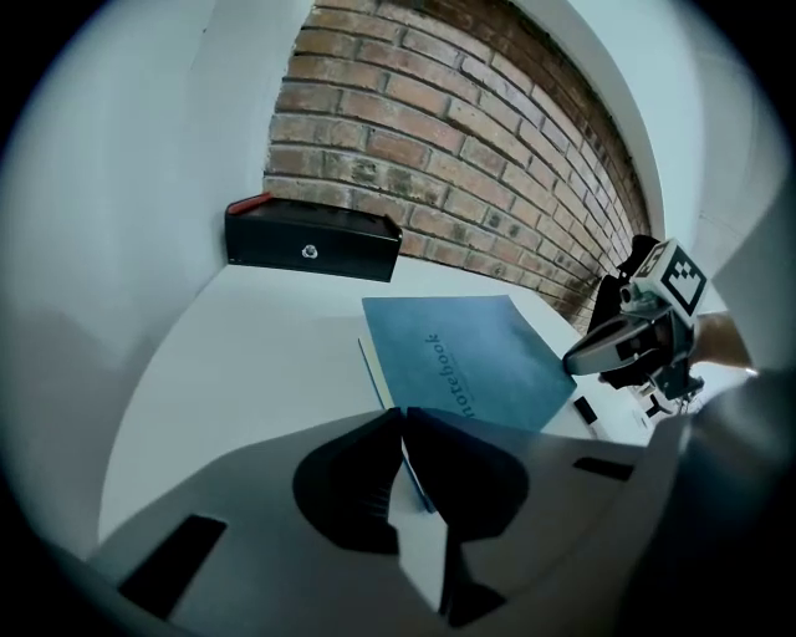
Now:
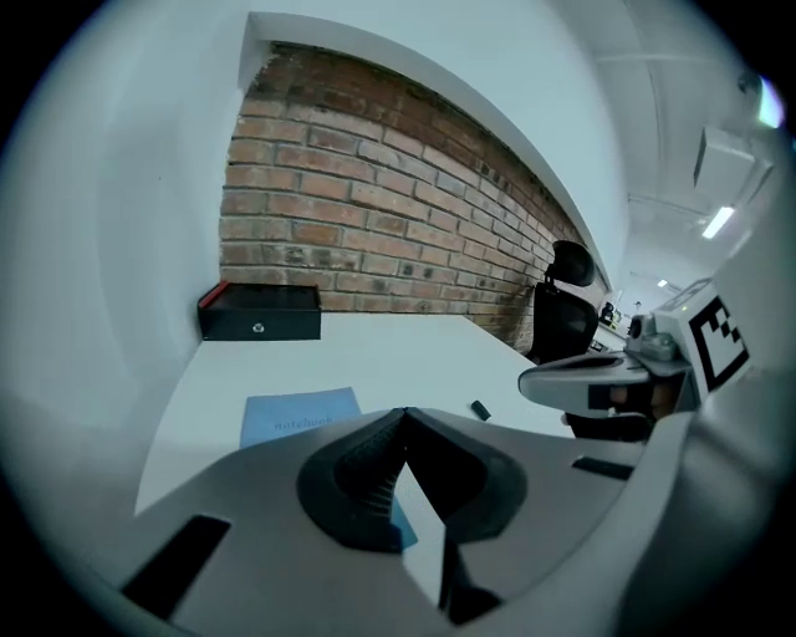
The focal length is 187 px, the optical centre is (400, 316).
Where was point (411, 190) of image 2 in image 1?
[515, 127]
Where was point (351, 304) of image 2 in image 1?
[421, 248]
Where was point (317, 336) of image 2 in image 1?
[386, 276]
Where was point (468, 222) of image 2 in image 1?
[564, 183]
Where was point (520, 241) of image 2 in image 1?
[604, 224]
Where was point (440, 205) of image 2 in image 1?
[542, 155]
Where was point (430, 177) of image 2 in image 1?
[537, 120]
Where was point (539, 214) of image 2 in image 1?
[625, 200]
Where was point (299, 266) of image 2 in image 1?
[368, 187]
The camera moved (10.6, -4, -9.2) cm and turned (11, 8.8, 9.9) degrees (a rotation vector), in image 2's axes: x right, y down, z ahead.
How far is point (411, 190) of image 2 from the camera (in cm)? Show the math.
In image 1: (515, 127)
Lens distortion: too large to triangulate
Depth: about 47.4 cm
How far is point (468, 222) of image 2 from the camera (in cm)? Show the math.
In image 1: (564, 183)
Lens distortion: too large to triangulate
Depth: about 60.2 cm
